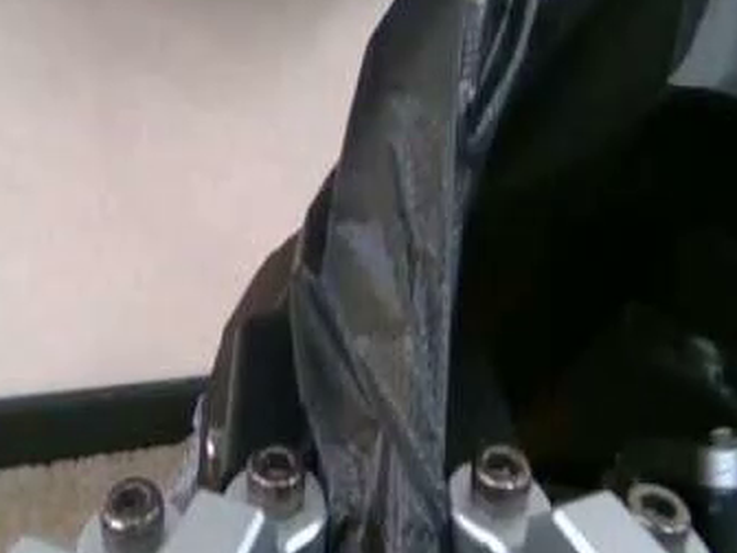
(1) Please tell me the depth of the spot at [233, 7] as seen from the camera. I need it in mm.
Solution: Approx. 453 millimeters
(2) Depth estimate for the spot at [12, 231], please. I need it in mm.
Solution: Approx. 444 millimeters
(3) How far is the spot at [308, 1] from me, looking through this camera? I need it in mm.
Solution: Approx. 475 millimeters
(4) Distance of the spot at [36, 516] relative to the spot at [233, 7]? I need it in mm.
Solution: Approx. 318 millimeters
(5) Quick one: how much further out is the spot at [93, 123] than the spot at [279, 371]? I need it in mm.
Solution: Approx. 333 millimeters
